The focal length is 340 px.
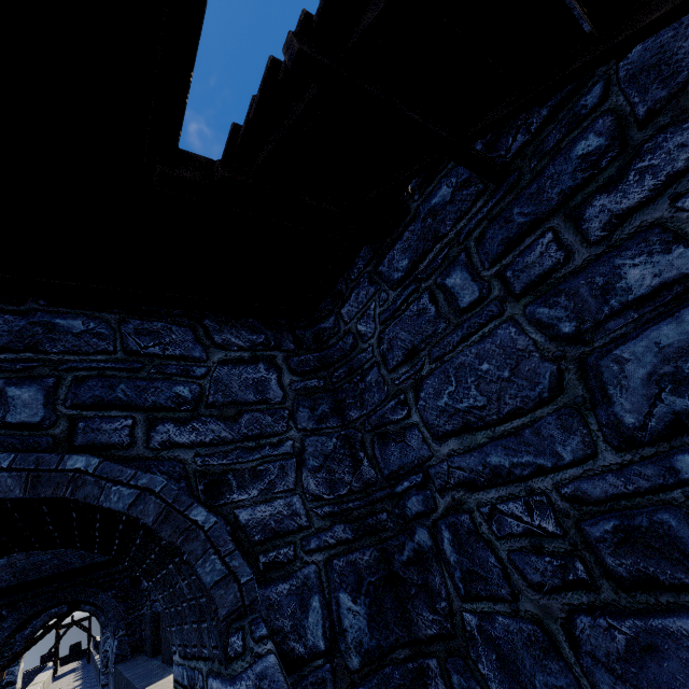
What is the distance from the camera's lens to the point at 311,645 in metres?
2.66

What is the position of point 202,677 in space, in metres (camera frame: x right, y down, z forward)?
(-1.11, 2.61, 2.70)

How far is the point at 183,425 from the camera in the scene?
3068 mm

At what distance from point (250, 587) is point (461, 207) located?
341cm

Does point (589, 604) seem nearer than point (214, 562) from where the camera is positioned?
Yes

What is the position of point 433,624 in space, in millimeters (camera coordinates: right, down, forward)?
(743, 2345, 2881)

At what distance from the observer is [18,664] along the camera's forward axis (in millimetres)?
14047

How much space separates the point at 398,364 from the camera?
3363 mm

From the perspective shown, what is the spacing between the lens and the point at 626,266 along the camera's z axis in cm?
195

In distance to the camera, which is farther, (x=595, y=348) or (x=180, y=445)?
(x=180, y=445)

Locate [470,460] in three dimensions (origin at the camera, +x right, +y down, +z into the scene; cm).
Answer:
(99, 90, 269)

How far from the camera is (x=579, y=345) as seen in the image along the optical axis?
83.3 inches

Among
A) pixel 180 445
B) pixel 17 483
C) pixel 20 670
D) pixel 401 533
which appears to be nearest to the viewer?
pixel 17 483

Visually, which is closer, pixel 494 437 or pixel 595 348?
pixel 595 348

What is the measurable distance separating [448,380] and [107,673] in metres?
21.4

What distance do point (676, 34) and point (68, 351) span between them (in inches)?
179

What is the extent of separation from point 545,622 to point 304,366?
303cm

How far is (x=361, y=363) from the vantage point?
12.6ft

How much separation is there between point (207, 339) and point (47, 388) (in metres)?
1.36

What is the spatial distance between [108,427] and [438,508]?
2789 millimetres

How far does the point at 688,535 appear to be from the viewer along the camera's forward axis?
1.70 meters

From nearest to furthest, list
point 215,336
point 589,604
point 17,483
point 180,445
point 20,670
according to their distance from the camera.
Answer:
point 589,604 < point 17,483 < point 180,445 < point 215,336 < point 20,670

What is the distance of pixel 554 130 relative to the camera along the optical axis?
228cm
